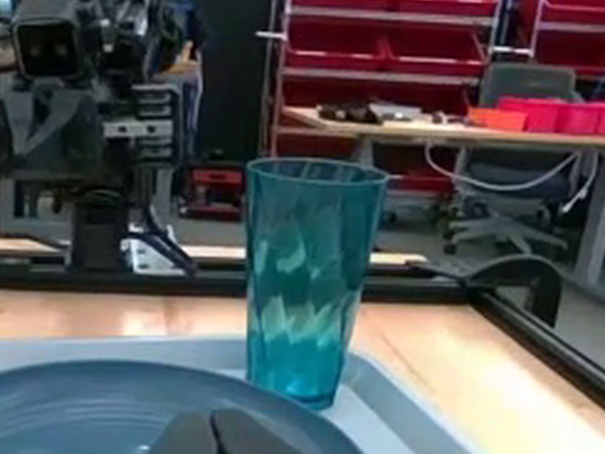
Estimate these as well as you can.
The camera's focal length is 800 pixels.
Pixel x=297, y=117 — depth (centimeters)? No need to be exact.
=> Estimated at 346 centimeters.
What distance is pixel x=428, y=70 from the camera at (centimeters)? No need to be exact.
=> 381 centimeters, roughly.
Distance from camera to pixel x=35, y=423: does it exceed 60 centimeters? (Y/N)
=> N
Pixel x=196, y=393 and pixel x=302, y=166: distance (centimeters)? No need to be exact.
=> The distance is about 18 centimeters.
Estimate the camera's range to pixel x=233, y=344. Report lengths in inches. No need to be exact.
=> It's roughly 24 inches from the lens.
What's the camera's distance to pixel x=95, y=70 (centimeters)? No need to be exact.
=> Depth: 57 centimeters.
